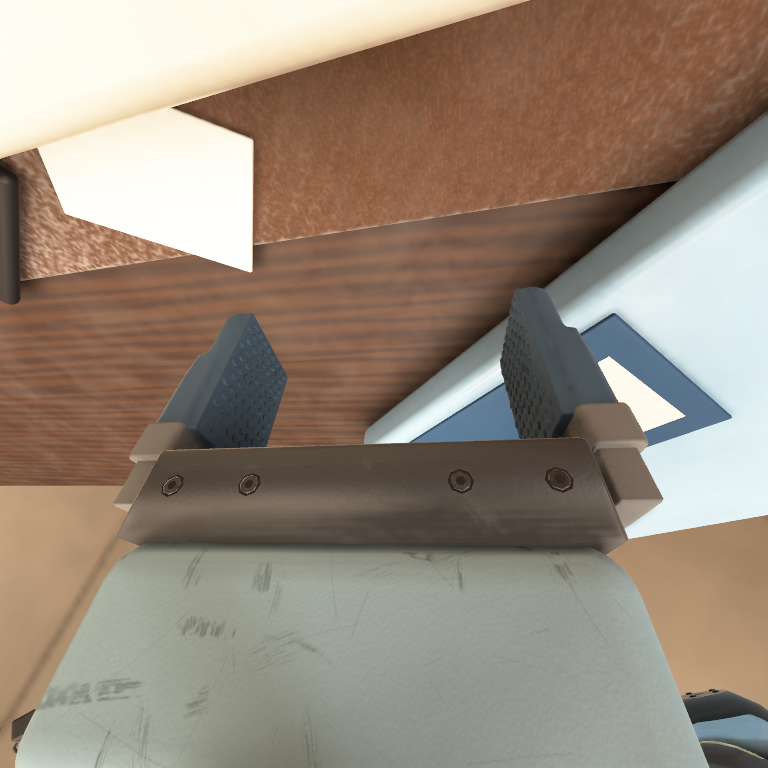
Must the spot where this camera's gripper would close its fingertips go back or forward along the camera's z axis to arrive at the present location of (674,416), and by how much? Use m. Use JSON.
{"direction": "forward", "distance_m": 0.145}

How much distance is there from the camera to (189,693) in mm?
46

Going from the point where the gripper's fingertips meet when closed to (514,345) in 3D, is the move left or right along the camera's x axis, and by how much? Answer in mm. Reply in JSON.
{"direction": "right", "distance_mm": 46}

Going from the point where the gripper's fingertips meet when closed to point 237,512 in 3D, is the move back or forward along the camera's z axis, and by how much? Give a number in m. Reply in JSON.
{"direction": "back", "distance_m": 0.067}

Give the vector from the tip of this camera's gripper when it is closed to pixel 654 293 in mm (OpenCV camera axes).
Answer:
(163, -37, 63)

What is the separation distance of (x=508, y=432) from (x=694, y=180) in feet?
0.71

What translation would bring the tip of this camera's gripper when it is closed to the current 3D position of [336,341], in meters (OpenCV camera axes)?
(-0.046, -0.024, 0.184)

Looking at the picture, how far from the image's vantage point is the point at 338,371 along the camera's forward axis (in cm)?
34.7

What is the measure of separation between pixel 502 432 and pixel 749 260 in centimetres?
19.9

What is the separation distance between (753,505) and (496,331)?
0.44 metres

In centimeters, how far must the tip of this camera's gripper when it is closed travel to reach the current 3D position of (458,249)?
14.5

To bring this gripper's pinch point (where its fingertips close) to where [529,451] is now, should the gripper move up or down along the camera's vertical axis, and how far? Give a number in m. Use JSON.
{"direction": "down", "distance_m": 0.031}

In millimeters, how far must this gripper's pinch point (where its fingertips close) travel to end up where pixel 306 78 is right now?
150

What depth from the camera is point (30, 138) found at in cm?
11.0

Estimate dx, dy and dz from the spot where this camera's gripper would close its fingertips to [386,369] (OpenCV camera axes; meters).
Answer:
(0.003, 0.003, 0.208)

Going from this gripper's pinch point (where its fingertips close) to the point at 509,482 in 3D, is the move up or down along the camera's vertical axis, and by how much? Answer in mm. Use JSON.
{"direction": "down", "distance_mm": 36}

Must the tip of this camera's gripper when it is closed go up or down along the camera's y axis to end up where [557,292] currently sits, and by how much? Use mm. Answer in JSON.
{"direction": "up", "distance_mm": 46}

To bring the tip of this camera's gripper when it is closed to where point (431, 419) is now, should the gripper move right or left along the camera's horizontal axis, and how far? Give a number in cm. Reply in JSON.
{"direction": "right", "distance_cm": 4.6}

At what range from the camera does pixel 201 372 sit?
10.2cm

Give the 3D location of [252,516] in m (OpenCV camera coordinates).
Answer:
(-0.026, 0.026, 0.063)
